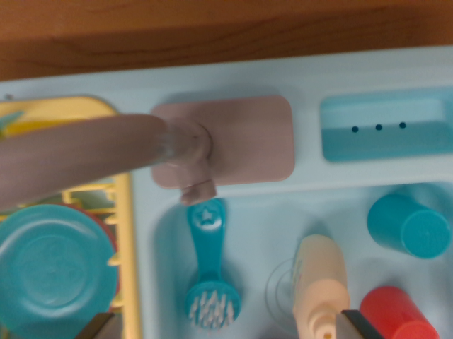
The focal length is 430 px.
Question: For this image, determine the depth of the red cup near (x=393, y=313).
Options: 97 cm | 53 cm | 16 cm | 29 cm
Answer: 29 cm

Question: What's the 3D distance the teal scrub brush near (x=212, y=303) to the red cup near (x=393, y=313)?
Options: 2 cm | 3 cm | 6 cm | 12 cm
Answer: 12 cm

